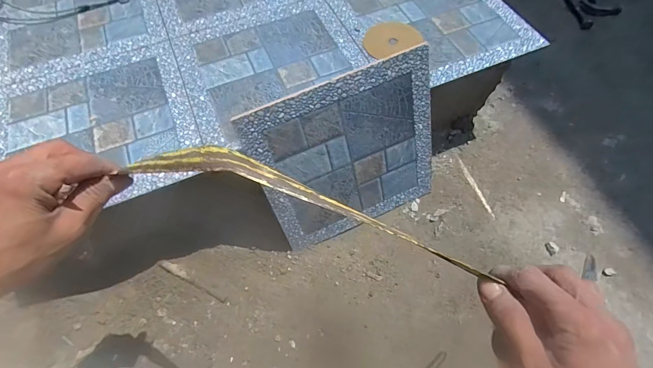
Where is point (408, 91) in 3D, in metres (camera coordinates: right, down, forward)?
(0.124, -0.140, 0.515)

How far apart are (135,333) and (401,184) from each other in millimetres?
519

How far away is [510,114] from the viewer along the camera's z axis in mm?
760

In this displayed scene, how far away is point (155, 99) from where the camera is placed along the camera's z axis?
54.3cm

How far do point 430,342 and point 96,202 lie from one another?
52.1 cm

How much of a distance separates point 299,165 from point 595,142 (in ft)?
2.161

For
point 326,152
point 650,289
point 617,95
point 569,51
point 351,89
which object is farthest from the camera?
point 569,51

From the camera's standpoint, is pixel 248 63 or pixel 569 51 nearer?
pixel 248 63

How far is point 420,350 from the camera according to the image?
0.557m

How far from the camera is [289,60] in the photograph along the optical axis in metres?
0.578

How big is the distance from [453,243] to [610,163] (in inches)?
15.44

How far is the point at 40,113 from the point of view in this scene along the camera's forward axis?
0.531m

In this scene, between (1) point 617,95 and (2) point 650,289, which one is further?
(1) point 617,95

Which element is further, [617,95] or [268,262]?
[617,95]

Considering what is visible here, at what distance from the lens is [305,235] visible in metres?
0.617

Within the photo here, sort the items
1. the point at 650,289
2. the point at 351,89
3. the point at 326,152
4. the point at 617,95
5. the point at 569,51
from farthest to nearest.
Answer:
1. the point at 569,51
2. the point at 617,95
3. the point at 650,289
4. the point at 326,152
5. the point at 351,89

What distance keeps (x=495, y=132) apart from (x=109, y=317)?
0.809 m

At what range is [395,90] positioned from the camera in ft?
1.656

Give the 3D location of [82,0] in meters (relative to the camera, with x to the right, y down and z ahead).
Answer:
(-0.478, -0.359, 0.666)

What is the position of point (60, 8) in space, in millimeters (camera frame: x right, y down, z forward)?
(-513, -338, 655)

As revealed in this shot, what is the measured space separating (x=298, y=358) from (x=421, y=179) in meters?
0.379

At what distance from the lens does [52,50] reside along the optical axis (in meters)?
0.596

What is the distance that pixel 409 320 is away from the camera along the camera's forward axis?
575 millimetres
